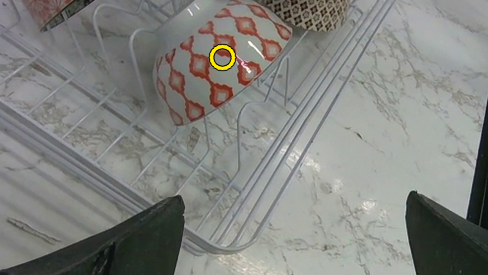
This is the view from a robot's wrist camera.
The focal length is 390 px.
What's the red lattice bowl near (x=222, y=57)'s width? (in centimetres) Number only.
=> 6.1
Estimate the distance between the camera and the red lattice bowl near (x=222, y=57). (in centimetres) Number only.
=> 24.5
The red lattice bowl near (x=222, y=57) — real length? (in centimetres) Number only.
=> 9.6
